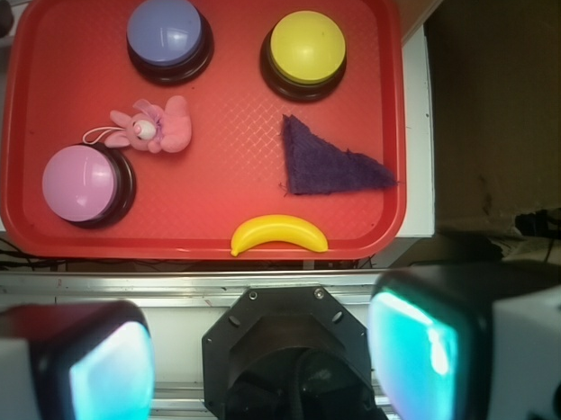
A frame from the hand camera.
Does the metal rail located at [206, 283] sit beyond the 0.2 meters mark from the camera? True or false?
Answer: True.
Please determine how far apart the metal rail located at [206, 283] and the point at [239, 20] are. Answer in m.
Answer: 0.264 meters.
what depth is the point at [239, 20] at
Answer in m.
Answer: 0.293 meters.
